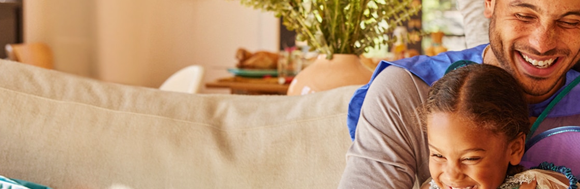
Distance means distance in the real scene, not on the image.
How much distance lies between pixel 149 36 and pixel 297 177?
4.93 m

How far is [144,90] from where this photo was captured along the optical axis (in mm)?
1651

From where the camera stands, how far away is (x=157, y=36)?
6275 millimetres

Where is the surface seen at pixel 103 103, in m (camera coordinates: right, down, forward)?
(-0.41, 0.02, 1.61)

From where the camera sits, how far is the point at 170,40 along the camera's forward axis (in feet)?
20.7

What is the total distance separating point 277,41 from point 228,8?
1.63 feet

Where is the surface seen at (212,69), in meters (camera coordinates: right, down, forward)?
(-0.66, -0.21, 6.20)

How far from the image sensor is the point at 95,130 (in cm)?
157

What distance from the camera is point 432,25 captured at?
6258 mm

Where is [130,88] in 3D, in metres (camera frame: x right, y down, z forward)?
(-0.36, -0.01, 1.65)

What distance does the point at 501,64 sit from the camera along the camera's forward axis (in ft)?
3.72

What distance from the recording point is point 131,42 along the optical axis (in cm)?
602

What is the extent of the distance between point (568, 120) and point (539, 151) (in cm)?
8

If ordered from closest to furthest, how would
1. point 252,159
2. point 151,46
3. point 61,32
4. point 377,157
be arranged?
point 377,157 < point 252,159 < point 61,32 < point 151,46

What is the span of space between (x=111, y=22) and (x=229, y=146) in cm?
446

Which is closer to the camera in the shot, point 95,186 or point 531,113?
point 531,113

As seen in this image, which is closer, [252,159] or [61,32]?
[252,159]

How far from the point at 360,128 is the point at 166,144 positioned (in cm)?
52

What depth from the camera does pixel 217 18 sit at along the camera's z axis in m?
6.16

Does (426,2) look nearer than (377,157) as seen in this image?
No

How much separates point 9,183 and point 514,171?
93 cm

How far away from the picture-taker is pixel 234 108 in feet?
5.34

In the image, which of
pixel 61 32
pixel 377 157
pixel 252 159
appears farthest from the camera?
pixel 61 32
